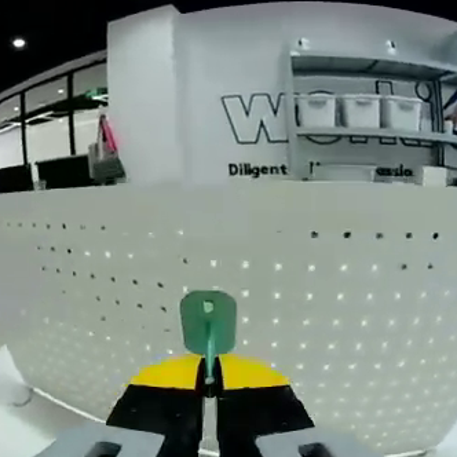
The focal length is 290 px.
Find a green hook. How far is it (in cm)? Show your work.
Location: (209, 322)
Opposite edges: (182, 333), (236, 333)
Span in the image = 236 − 182 = 54 px
True span ≈ 2.4 cm
Distance = focal length × true span / span in the image = 290 × 2.4 / 54 = 12.9 cm
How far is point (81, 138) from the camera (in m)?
3.46
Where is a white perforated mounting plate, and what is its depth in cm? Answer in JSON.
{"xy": [317, 293], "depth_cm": 21.5}
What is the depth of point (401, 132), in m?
1.66
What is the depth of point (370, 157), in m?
2.21
